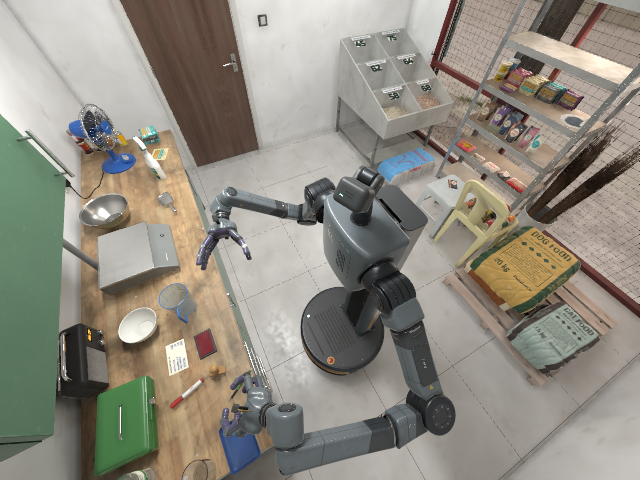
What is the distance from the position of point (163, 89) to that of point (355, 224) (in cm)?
262.2

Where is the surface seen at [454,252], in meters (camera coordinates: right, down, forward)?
(1.294, 0.120, 2.496)

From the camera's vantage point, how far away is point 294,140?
11.439ft

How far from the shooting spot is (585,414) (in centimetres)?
170.8

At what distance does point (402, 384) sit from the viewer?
1850 millimetres

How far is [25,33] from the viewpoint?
179.5 cm

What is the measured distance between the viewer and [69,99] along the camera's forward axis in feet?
6.748

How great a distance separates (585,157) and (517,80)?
80.7 cm

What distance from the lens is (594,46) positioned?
554.5cm

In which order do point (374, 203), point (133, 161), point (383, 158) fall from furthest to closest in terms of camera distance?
point (383, 158) → point (133, 161) → point (374, 203)

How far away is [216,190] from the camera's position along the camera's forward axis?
293.2cm

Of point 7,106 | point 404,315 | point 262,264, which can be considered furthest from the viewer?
point 262,264

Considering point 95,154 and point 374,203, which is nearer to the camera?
point 374,203

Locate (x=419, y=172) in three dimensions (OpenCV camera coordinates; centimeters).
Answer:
(117.0, -79.3, 304.9)

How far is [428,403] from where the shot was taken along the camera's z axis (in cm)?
72.3

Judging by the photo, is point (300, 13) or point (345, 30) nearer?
point (300, 13)

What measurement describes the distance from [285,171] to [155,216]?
71.85 inches

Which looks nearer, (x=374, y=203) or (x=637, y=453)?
(x=374, y=203)

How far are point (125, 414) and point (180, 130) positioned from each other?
8.788 feet

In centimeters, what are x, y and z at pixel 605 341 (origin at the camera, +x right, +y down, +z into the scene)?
(224.4, 79.8, 203.9)

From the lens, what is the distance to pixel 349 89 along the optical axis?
2934 mm

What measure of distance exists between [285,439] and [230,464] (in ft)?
1.529

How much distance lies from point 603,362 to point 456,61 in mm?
5356
